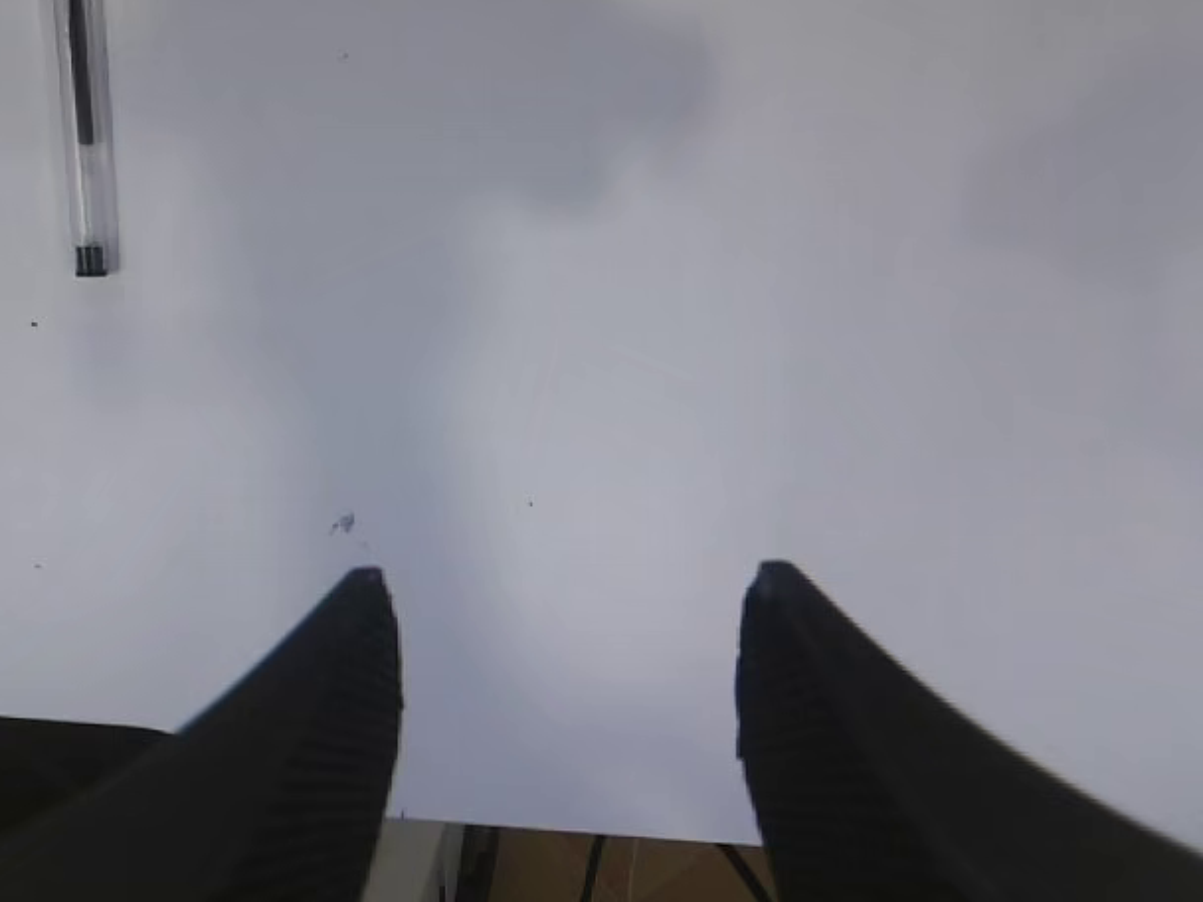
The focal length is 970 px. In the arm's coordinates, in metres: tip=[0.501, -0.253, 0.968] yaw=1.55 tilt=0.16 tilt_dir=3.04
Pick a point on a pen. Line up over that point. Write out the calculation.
Pen: at (84, 72)
Going straight down, the gripper lands at: (545, 322)
Gap right in the image ≈ -0.127 m
Gap up in the image ≈ 0.069 m
Image right, in the arm's axes = (cos(yaw), sin(yaw)) = (cos(1.55), sin(1.55)) = (0.021, 1.000)
Image up, in the arm's axes = (-sin(yaw), cos(yaw)) = (-1.000, 0.021)
Move = gap right × image right + gap up × image up = -0.127 × (0.021, 1.000) + 0.069 × (-1.000, 0.021) = (-0.072, -0.126) m
Goal = tip + move = (0.501, -0.253) + (-0.072, -0.126) = (0.429, -0.379) m
Distance to move = √((-0.072)² + (-0.126)²) = 0.145 m
Lined up already (within 0.02 m)? 0.145 ≥ 0.02, so no
